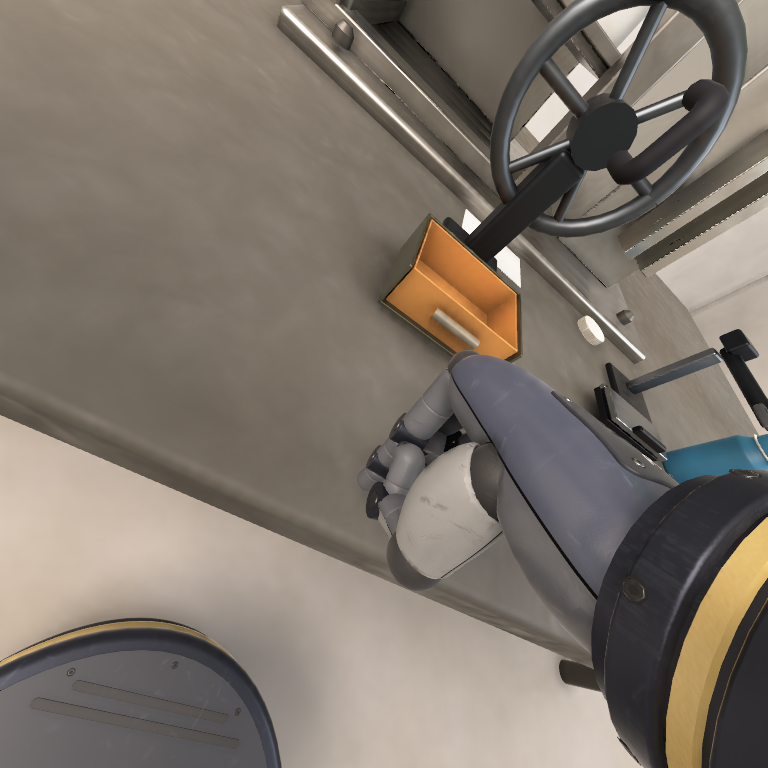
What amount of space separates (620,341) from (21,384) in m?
0.823

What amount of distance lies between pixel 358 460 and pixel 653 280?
1.793m

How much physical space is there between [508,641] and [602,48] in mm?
1504

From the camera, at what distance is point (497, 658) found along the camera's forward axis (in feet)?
3.515

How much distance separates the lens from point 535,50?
280 millimetres

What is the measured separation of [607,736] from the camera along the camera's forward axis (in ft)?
3.870

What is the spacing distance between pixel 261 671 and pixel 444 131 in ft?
3.694

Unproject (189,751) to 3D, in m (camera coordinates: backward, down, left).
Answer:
(-0.452, 0.504, 0.267)

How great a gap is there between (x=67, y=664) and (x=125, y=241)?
56.6 centimetres

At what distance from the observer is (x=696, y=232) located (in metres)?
0.573

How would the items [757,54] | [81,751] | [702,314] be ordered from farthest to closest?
[702,314], [757,54], [81,751]

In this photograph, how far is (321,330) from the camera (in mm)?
252

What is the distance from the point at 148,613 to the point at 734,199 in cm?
132.1

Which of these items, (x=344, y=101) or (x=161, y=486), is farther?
(x=161, y=486)

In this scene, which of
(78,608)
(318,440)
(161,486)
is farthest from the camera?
(161,486)

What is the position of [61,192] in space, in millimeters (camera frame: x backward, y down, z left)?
(-188, -109, 184)

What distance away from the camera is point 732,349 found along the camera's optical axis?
0.456 m

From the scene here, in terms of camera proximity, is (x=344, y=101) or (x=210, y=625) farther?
(x=210, y=625)

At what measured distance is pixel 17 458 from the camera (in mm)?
666

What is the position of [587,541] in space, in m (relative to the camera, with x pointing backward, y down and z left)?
(-0.065, 0.031, -0.040)

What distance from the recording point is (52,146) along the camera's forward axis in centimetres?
19.7

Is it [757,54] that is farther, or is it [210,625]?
[210,625]

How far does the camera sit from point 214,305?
0.691 ft
